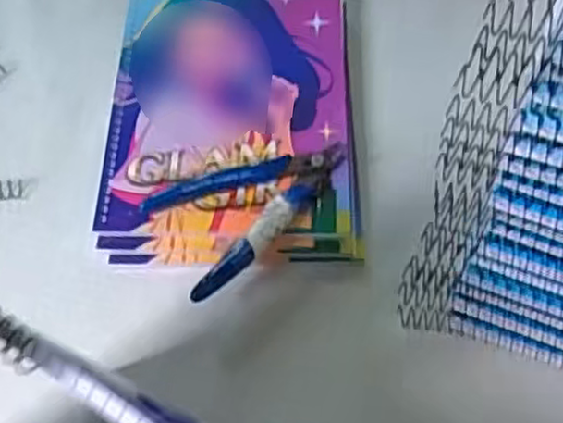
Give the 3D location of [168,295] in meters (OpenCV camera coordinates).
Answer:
(-0.063, 0.047, 0.398)

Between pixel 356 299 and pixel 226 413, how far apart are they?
0.094m

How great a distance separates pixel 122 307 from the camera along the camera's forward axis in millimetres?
396

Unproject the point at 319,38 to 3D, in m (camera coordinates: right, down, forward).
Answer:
(0.025, -0.114, 0.479)

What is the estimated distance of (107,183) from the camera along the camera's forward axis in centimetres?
41.3

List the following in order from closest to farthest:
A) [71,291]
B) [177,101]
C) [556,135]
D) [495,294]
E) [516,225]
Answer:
[556,135]
[516,225]
[495,294]
[71,291]
[177,101]

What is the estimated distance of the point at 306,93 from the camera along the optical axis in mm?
455

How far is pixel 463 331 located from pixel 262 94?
0.636 feet

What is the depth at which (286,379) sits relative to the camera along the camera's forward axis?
1.251 ft

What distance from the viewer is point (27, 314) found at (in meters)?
0.388

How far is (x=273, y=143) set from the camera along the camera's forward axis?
433 mm

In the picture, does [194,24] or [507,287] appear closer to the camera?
[507,287]

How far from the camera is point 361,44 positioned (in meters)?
0.496

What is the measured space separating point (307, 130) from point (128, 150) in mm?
110

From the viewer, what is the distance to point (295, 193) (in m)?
0.414

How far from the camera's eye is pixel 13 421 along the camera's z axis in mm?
369

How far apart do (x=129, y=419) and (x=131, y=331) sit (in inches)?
6.76

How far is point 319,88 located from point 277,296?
139mm

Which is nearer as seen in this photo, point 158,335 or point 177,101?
point 158,335

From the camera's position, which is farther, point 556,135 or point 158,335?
point 158,335

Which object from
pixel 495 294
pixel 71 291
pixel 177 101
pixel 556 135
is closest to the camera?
pixel 556 135

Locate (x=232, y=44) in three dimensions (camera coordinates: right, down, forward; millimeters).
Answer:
(-33, -111, 481)

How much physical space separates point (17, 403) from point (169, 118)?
0.192m
